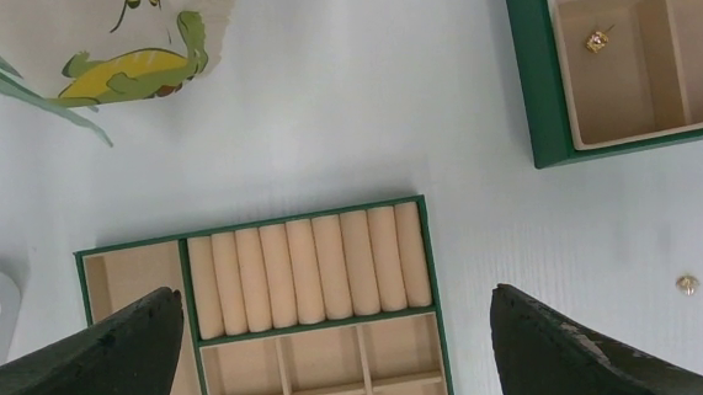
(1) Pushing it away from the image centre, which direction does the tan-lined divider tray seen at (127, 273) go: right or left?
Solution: Left
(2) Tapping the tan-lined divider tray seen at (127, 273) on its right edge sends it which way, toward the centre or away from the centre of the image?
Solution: Away from the centre
